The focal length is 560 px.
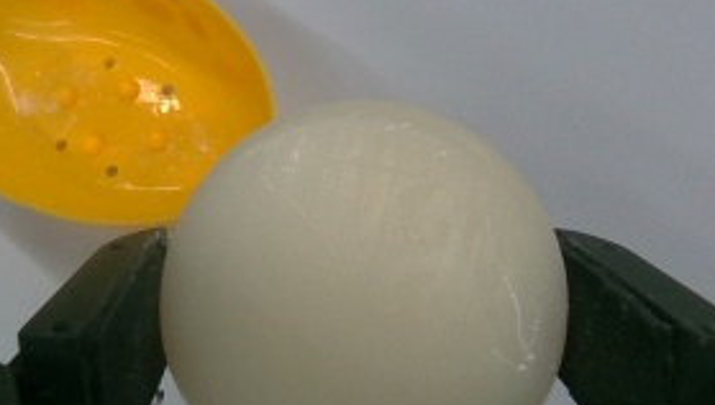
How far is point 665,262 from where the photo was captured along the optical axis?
17.7cm

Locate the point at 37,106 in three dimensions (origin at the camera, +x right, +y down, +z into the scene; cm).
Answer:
(-10.1, -3.0, 17.0)

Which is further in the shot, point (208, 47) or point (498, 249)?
point (208, 47)

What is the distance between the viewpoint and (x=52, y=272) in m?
0.18

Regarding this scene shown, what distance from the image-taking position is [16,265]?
186 millimetres

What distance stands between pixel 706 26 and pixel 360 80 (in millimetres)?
117

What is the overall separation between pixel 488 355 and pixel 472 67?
139 millimetres

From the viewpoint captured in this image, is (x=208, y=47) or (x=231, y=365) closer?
(x=231, y=365)

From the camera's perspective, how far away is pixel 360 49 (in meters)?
0.20

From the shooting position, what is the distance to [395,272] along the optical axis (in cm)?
8.0

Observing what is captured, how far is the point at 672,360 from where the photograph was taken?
2.70 inches

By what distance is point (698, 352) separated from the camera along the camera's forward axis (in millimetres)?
66

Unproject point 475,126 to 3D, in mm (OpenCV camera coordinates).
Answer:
(39, -25, 194)

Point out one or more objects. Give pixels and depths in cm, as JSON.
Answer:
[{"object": "orange bowl", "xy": [67, 70], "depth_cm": 17.3}, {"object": "white ball", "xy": [362, 303], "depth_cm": 8.0}]

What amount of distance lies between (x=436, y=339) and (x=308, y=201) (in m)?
0.03

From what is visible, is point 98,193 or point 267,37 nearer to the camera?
point 98,193

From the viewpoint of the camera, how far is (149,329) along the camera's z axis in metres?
0.08

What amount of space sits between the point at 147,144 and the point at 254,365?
0.346ft
